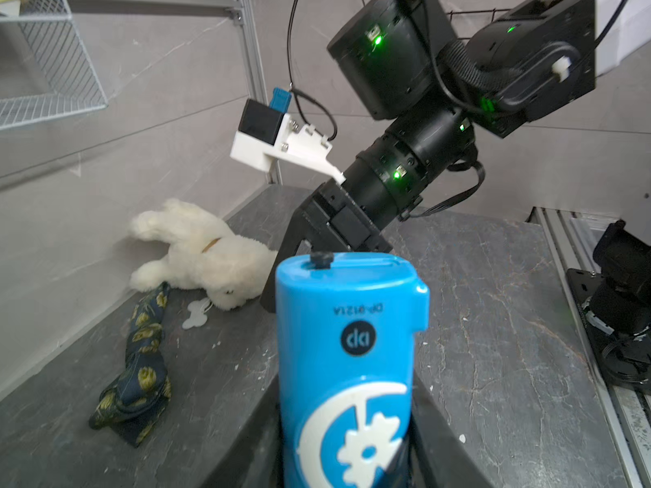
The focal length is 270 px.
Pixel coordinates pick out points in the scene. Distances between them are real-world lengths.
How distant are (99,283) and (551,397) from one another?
70.0cm

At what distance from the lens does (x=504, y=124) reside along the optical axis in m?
0.190

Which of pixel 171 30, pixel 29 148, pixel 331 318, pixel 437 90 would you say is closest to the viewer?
pixel 331 318

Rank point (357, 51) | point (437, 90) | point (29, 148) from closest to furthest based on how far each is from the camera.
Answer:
point (357, 51)
point (437, 90)
point (29, 148)

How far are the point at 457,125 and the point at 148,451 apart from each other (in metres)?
0.445

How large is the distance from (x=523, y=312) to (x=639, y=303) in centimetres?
13.1

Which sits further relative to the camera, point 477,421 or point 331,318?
point 477,421

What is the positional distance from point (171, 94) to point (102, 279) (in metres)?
0.353

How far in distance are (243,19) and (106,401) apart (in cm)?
76.6

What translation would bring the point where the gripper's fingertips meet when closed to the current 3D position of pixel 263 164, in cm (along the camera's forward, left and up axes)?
(12.3, 5.6, 10.6)

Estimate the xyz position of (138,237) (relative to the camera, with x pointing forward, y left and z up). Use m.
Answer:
(0.460, 0.294, 0.011)

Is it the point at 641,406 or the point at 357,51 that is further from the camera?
the point at 641,406

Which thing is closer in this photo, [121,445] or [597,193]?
[121,445]

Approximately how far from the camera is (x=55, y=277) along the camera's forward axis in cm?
45.4

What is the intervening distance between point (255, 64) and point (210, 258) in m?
0.564

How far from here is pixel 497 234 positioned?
1.857 ft

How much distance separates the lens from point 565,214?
1.989 feet

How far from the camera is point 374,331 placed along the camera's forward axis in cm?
6.4

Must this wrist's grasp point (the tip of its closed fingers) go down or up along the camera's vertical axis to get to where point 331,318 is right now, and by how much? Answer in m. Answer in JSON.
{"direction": "up", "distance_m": 0.031}

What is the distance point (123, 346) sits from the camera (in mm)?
439

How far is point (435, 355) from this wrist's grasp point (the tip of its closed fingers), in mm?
333

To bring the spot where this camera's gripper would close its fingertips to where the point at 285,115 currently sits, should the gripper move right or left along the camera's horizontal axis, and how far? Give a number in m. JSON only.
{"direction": "left", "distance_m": 0.038}

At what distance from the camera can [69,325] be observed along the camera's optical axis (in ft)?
1.564

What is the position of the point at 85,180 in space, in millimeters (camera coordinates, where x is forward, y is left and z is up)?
(465, 381, 97)

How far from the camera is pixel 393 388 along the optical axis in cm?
6.6

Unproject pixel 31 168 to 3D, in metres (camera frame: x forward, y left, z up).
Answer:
(0.408, 0.405, 0.098)

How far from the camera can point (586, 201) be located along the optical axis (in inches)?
23.35
